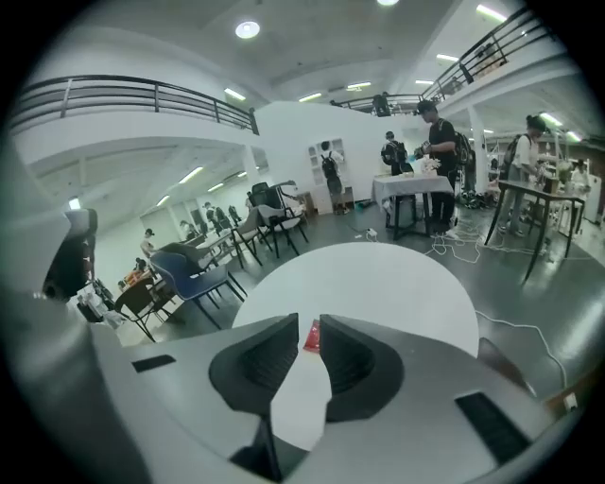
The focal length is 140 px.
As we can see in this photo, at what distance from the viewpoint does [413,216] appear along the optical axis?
6.084 feet

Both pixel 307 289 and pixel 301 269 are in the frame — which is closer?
pixel 307 289

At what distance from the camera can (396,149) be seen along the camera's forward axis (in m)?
2.590

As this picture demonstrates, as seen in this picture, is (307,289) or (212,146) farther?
(212,146)

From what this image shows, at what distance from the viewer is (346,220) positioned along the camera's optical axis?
292.8cm

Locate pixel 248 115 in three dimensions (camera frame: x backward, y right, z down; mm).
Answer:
(-3425, -1822, -4045)

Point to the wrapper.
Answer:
(311,336)

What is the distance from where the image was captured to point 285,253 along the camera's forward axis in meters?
2.215

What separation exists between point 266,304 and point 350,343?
1.002ft

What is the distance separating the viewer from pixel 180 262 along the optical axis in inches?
42.97

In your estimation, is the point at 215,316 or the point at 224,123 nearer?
the point at 215,316

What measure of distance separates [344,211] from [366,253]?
3461 millimetres

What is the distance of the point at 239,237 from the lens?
6.532 ft

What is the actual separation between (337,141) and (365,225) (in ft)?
8.516

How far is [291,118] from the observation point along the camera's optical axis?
3306 millimetres

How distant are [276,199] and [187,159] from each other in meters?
2.668

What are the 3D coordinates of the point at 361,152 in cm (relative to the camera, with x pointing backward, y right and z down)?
(-336.3, 154.3, -248.0)

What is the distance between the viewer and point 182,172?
312.9cm
